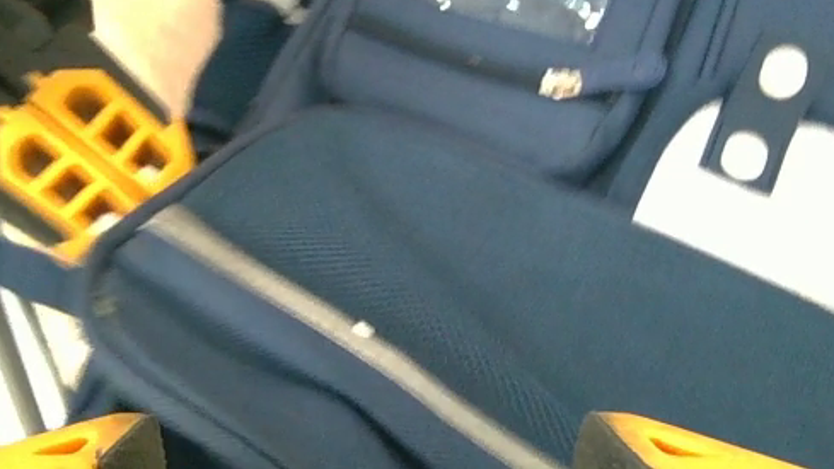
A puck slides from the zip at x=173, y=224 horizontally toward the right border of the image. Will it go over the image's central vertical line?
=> Yes.
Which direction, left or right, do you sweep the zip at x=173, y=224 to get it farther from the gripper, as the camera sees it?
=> Left.
